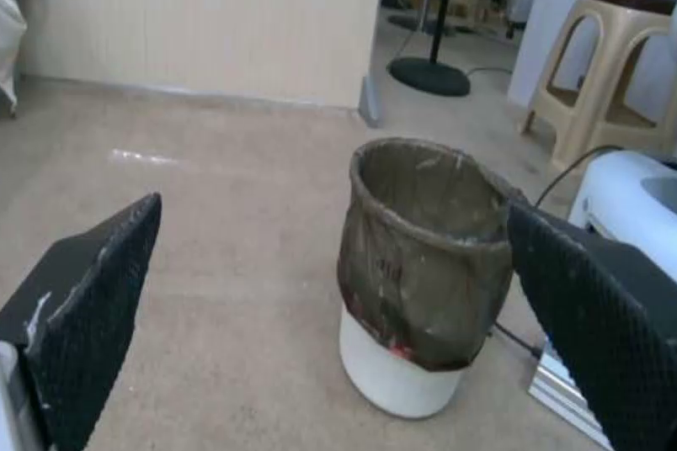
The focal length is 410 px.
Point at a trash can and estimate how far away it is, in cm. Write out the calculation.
Location: (419, 273)
Edges: (337, 268), (508, 291)
Span in pixels = √((508 - 337)² + (291 - 268)²) = 173 px
Actual span ≈ 22.6 cm
Distance from the camera = focal length × actual span / span in pixels = 410 × 22.6 / 173 = 53.6 cm
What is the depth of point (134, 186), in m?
0.99
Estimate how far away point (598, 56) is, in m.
1.36
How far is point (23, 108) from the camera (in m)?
1.24
